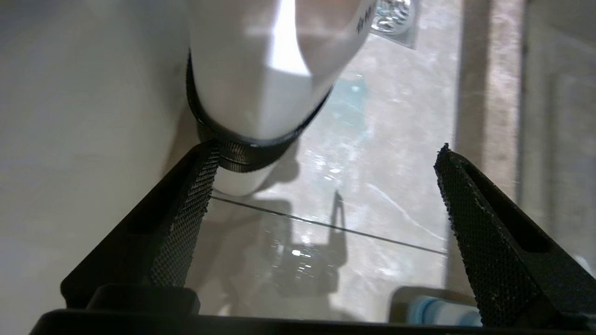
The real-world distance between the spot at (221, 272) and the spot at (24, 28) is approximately 11.2 inches.
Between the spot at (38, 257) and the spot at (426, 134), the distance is 15.7 inches.
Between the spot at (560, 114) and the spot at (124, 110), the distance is 20.9 inches.
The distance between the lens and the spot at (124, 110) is 10.8 inches.
